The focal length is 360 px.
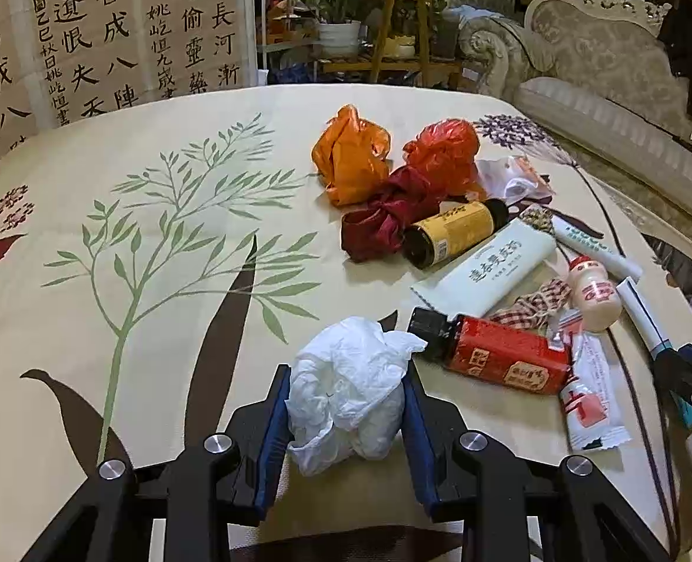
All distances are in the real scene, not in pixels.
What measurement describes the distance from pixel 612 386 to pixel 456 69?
4.562ft

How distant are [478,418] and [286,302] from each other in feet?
0.331

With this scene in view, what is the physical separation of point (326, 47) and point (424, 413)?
1.280 m

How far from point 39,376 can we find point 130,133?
0.308 metres

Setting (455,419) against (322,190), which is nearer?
(455,419)

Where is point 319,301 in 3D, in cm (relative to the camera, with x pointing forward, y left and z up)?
(17.2, 1.2, -1.0)

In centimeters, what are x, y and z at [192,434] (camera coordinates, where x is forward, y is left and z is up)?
(12.2, 5.9, -5.9)

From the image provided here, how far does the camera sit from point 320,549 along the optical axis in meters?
0.095

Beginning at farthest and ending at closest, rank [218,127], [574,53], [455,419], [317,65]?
1. [574,53]
2. [317,65]
3. [218,127]
4. [455,419]

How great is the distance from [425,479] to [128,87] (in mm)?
1010

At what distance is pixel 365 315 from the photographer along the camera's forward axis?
6.56 inches

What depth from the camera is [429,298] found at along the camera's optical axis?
17.4 cm

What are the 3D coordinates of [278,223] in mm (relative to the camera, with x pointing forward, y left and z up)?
(213, 41, 35)

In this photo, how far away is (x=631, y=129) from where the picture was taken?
1.047 m

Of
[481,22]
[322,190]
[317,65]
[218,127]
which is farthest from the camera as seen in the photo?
[481,22]

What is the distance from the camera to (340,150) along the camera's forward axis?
8.22 inches

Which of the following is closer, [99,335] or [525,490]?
[525,490]

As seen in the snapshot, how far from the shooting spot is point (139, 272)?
0.591 feet

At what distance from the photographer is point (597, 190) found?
0.269m

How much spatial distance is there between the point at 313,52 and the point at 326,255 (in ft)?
3.972

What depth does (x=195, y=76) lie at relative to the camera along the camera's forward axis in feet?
2.738

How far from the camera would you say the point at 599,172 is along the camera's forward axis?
1236 mm
